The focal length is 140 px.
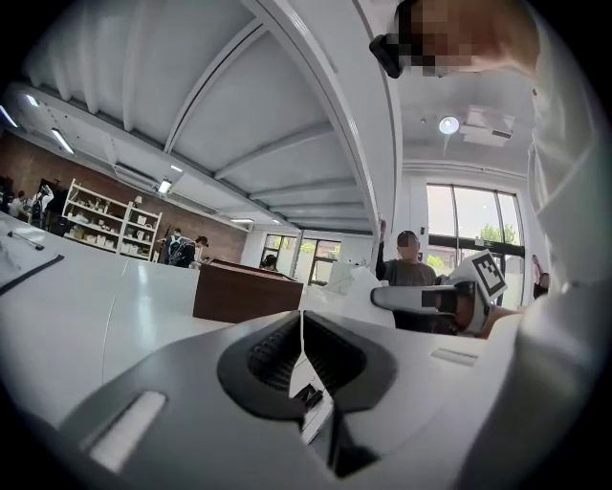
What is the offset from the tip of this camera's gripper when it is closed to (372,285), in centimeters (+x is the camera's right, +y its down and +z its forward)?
(8.1, 0.2, 6.6)

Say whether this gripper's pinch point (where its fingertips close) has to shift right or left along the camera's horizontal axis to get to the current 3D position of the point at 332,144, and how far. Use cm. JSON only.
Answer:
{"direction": "right", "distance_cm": 5.7}

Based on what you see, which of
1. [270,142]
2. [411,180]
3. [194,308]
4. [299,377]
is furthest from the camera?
[411,180]

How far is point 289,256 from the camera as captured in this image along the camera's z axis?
433.8cm

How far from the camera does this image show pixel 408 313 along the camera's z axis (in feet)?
0.438

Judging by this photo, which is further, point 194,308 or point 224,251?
point 224,251

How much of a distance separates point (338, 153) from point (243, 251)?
16.909ft

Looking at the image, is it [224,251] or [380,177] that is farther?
[224,251]

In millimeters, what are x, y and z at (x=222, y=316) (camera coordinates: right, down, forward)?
(-145, 129, 219)

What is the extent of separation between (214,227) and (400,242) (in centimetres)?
486.4

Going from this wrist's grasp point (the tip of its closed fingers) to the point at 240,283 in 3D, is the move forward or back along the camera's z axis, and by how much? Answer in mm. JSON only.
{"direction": "forward", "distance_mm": 125}

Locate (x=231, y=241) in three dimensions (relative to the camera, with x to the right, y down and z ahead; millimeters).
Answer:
(-2498, -64, 4645)

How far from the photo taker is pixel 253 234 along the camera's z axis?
15.928 feet

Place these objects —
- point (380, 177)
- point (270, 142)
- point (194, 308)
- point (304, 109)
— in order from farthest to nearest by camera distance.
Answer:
1. point (380, 177)
2. point (270, 142)
3. point (304, 109)
4. point (194, 308)

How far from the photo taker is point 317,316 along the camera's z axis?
0.312ft

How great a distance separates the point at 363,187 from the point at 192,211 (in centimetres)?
486.1

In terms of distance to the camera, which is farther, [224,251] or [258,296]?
[224,251]

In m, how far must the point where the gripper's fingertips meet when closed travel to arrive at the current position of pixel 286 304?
0.183

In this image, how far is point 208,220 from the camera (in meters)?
4.057

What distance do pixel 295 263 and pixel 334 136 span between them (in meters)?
0.952

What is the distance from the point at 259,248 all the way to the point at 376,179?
13.084 feet

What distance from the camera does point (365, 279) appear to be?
0.182 m

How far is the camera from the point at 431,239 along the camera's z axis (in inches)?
123.73

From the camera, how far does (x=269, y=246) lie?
15.215 ft

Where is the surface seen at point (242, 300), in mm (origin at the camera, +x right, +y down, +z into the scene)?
(-111, 101, 236)

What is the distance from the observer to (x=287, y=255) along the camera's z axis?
4.359 meters

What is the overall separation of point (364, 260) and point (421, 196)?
90.92 inches
